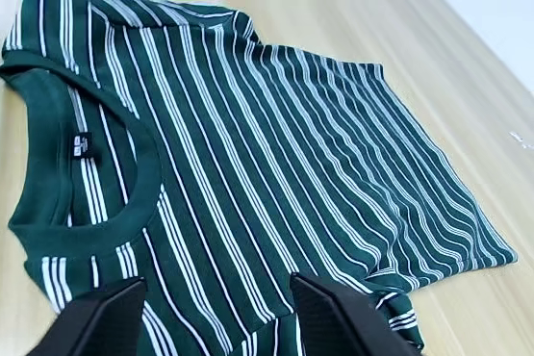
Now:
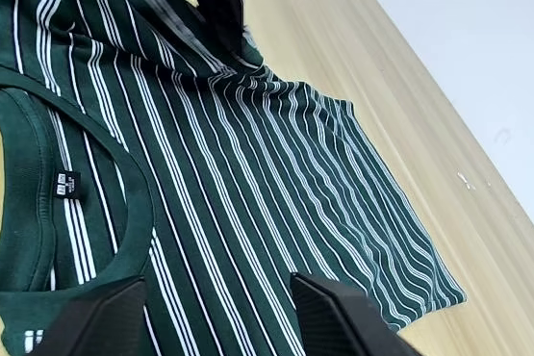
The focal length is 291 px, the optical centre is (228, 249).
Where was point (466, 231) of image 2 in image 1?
[519, 190]
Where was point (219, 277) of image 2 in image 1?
[227, 230]
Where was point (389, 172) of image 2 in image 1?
[423, 132]
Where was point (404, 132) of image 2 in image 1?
[442, 90]
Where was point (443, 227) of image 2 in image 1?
[489, 185]
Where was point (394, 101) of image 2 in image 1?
[429, 60]
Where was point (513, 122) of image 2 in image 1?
out of view
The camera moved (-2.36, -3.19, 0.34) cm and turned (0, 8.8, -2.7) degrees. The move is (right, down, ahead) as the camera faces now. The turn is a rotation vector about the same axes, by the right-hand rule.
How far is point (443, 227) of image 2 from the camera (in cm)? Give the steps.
Same point in image 1: (489, 185)
Lens distortion: small
Corrected for the turn = (489, 185) rotated by (0, -8.8, 2.7) degrees = (420, 202)
Shift in y = 202 - 227 = -25 px
Pixels from centre = 202 - 249 = -47 px
Depth = (focal length * move down - pixels from centre * move ahead) / shift = (291 * (-3.19) - (-47) * 0.34) / (-25) = (-928.29 - (-15.98)) / (-25) = -912.31 / (-25) = 36.5 cm
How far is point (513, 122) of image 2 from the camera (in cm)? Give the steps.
Same point in image 1: out of view, so can't triangulate
Depth by eye ~ 58.4 cm
